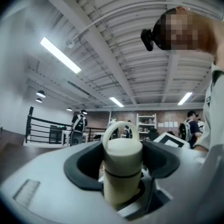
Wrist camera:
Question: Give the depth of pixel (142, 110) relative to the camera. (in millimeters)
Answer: 3853 millimeters

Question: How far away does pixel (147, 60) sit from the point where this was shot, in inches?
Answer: 53.1 inches

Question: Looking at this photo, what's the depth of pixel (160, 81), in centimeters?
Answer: 197.8 centimeters

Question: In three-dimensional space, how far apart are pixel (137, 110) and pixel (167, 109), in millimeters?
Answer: 1862 millimeters

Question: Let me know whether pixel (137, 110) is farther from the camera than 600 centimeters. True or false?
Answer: False

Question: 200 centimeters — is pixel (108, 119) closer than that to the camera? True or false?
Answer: False

